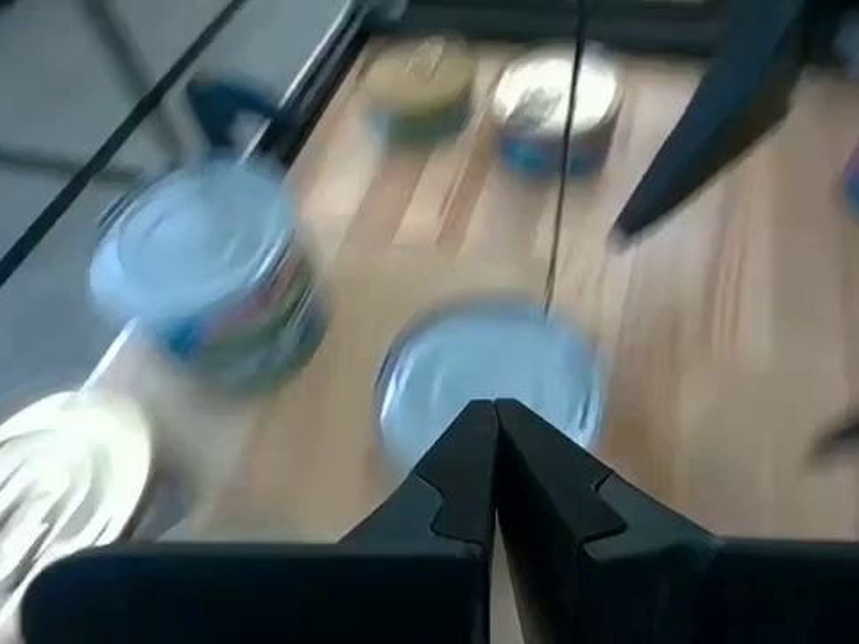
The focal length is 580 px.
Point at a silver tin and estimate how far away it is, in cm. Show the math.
Location: (487, 349)
Endpoints: (377, 394), (598, 365)
Span in pixels = sqrt((598 - 377)^2 + (394 - 365)^2) = 223 px
Actual span ≈ 8.4 cm
Depth = focal length * actual span / span in pixels = 580 * 8.4 / 223 = 21.8 cm
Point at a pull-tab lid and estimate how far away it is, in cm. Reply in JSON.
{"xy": [31, 494], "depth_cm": 19.6}
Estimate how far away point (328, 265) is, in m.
0.298
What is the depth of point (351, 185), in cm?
40.2
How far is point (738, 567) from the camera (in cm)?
3.5
